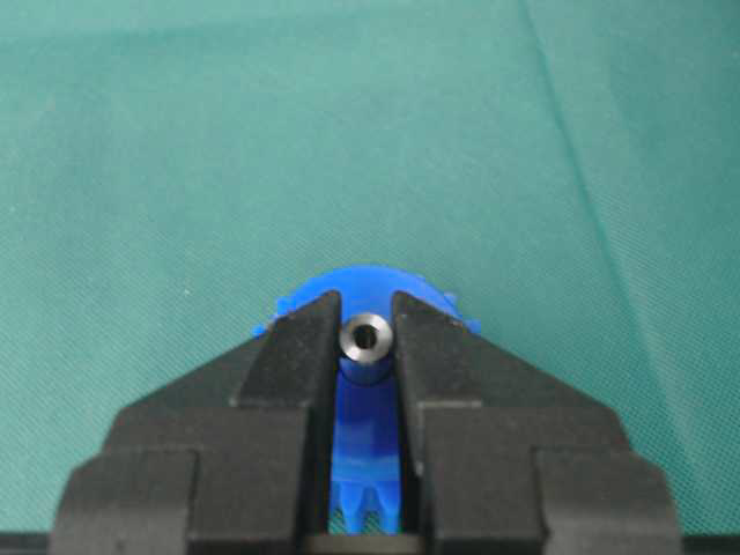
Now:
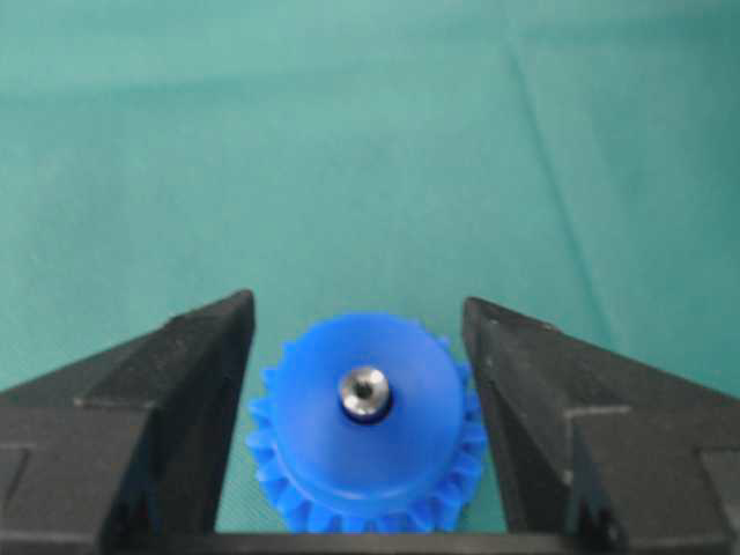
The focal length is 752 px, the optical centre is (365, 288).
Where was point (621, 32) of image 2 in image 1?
out of view
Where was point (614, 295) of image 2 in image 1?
[628, 252]
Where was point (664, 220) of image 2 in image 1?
[679, 175]
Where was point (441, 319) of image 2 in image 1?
[445, 276]
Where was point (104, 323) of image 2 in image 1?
[88, 278]
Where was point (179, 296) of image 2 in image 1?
[168, 251]
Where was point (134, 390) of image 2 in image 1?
on the gripper
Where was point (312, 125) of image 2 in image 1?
[310, 75]
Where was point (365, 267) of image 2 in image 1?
[366, 222]
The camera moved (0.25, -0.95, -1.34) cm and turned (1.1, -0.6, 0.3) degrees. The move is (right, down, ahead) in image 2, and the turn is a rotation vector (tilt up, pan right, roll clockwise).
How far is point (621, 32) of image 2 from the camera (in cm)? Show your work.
Match in image 1: out of view, so can't triangulate
Depth by eye: about 31.1 cm
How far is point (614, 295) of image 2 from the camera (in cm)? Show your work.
Match in image 1: (628, 252)
Lens distortion: small
With the camera's turn undone = (628, 252) rotated by (-1.1, 0.6, -0.3) degrees = (637, 265)
Parallax in y = 265 - 295 = -30 px
Pixels from centre = 265 - 288 = -23 px
Depth = (focal length * move down - pixels from centre * move ahead) / parallax = (752 * (-0.95) - (-23) * (-1.34)) / (-30) = (-714.4 - 30.82) / (-30) = -745.22 / (-30) = 24.8 cm
